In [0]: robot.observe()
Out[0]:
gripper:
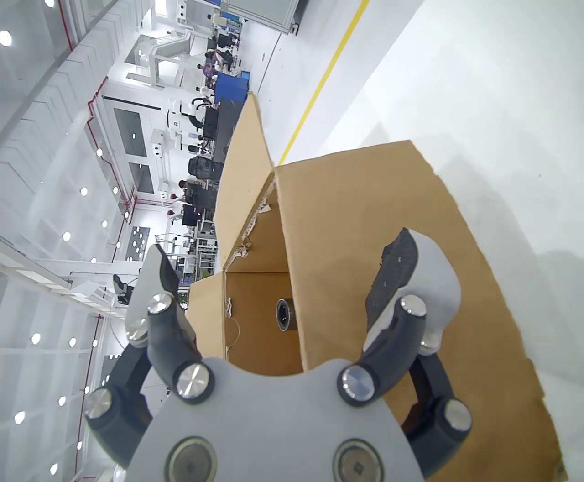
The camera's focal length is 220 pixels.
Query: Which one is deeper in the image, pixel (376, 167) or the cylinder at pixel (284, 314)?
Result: The cylinder at pixel (284, 314).
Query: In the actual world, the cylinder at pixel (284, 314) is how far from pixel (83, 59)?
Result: 682.5 cm.
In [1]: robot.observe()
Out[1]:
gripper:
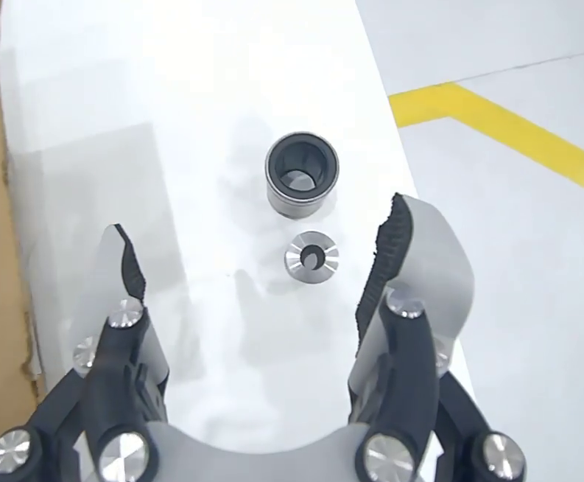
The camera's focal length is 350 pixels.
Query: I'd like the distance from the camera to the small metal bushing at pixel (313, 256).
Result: 26.3 cm.
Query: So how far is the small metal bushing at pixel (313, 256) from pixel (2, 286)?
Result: 18.6 cm.
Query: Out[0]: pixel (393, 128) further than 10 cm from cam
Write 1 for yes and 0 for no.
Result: 1
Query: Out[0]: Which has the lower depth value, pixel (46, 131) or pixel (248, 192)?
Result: Pixel (248, 192).
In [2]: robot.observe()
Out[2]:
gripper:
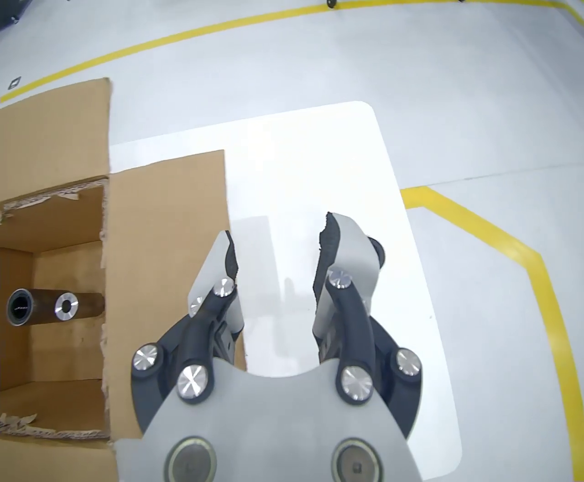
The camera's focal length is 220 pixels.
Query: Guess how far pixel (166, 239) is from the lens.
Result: 18.3 cm.
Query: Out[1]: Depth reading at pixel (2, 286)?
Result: 12.6 cm.
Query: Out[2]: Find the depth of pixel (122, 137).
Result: 123.2 cm.
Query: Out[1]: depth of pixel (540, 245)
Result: 91.0 cm.
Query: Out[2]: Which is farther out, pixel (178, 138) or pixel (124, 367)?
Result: Pixel (178, 138).
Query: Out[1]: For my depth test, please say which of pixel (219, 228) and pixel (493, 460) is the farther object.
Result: Pixel (219, 228).
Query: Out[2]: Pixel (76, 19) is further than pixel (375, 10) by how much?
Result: 33.3 cm.
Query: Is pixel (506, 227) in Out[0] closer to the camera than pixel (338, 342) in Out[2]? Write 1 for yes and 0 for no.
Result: 0
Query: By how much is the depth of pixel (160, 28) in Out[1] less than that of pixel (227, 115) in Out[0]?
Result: 367.8 cm.
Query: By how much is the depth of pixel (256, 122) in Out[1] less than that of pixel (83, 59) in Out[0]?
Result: 383.7 cm.
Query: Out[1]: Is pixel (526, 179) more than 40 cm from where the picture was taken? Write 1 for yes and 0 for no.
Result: 1
